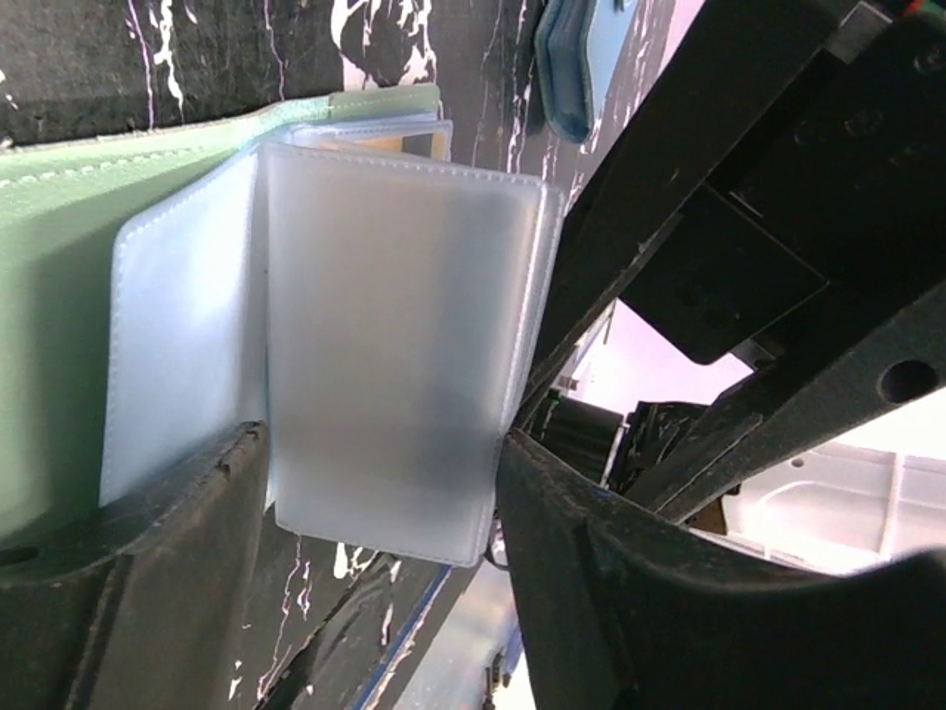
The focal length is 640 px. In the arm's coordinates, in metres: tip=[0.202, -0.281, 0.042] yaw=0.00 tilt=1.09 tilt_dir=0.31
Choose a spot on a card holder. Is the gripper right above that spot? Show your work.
Card holder: pixel (331, 277)
Going straight down, the gripper lands at: (377, 437)
Gap right in the picture ≈ -0.003 m
Gap up in the picture ≈ 0.041 m
Picture right, in the arm's axes = (cos(yaw), sin(yaw)) = (cos(0.00), sin(0.00)) = (1.000, 0.000)
Picture up, in the arm's axes = (-sin(yaw), cos(yaw)) = (0.000, 1.000)
Move = gap right × picture right + gap up × picture up = -0.003 × (1.000, 0.000) + 0.041 × (0.000, 1.000) = (-0.003, 0.041) m
New position = tip + move = (0.202, -0.281) + (-0.003, 0.041) = (0.199, -0.240) m
Distance to move = √((-0.003)² + 0.041²) = 0.041 m
Lined up (within 0.02 m)? 0.041 ≥ 0.02, so no
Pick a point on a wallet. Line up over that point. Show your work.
Wallet: pixel (566, 73)
Going straight down, the gripper lands at: (377, 437)
Gap right in the picture ≈ 0.196 m
Gap up in the picture ≈ 0.047 m
Picture right, in the arm's axes = (cos(yaw), sin(yaw)) = (cos(0.00), sin(0.00)) = (1.000, 0.000)
Picture up, in the arm's axes = (-sin(yaw), cos(yaw)) = (0.000, 1.000)
Move = gap right × picture right + gap up × picture up = 0.196 × (1.000, 0.000) + 0.047 × (0.000, 1.000) = (0.196, 0.047) m
New position = tip + move = (0.202, -0.281) + (0.196, 0.047) = (0.398, -0.234) m
Distance to move = √(0.196² + 0.047²) = 0.202 m
Lined up already (within 0.02 m)? 0.202 ≥ 0.02, so no
